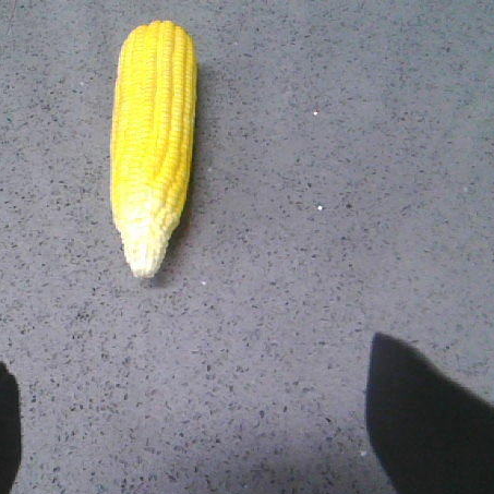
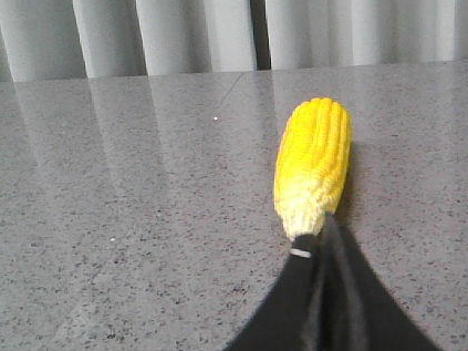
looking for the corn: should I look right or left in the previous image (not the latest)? Left.
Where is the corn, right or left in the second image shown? Right.
